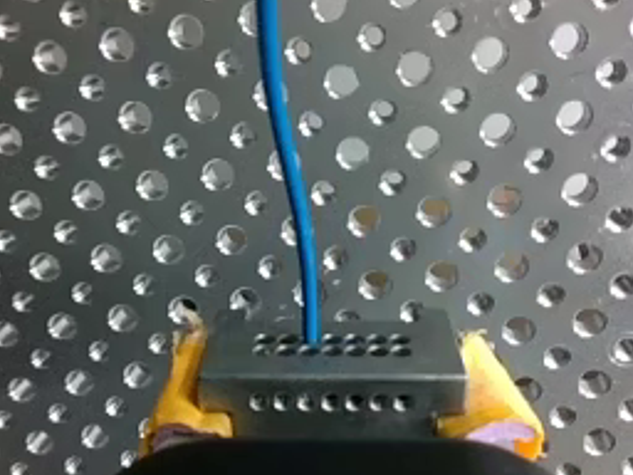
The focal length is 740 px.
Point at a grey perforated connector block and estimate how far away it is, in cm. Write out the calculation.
Pixel: (362, 387)
Edge pixels: (201, 376), (463, 376)
Size in pixels = 463 - 201 = 262 px
Real size ≈ 4.0 cm
Depth = focal length × real size / size in pixels = 740 × 4.0 / 262 = 11.3 cm
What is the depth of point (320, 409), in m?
0.116
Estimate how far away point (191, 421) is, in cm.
11.4
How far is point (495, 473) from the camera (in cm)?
8.1
